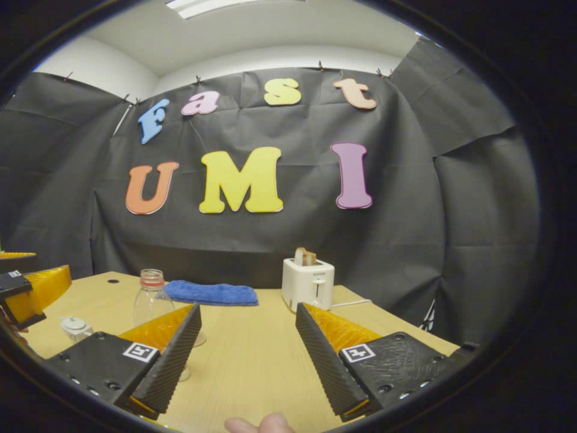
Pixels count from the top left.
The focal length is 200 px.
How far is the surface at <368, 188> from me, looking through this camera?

747 millimetres

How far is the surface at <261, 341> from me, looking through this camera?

362 millimetres

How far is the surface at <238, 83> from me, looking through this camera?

916 millimetres

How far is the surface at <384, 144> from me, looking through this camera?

770 millimetres

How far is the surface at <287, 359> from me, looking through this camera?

289 millimetres

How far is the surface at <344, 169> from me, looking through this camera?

758 millimetres

